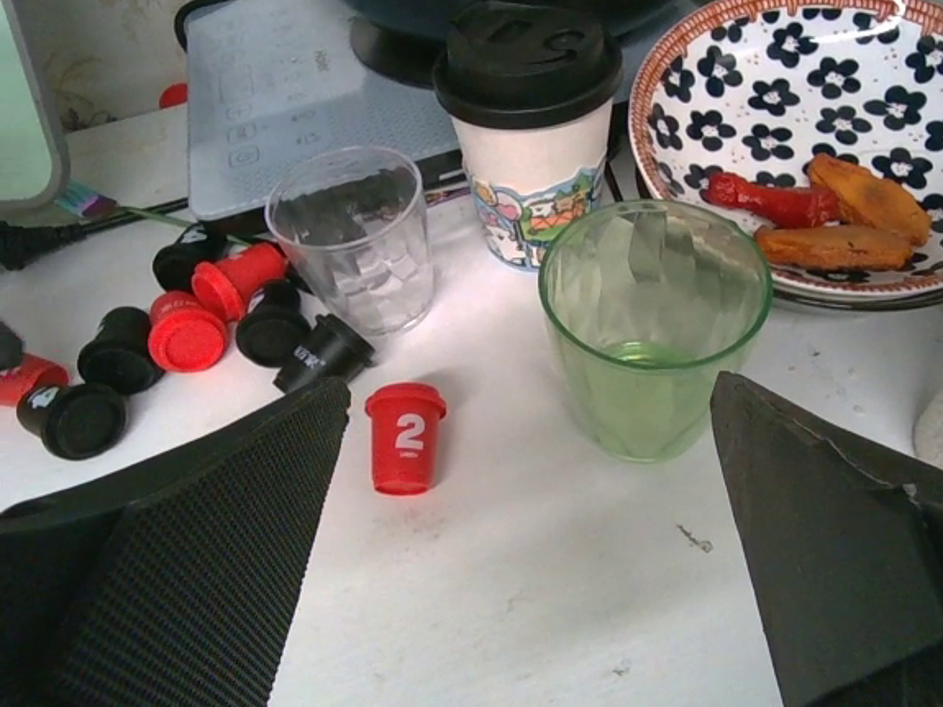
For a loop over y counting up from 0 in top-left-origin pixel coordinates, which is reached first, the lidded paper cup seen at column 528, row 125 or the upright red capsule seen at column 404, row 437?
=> the lidded paper cup
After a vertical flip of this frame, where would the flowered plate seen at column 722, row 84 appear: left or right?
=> right
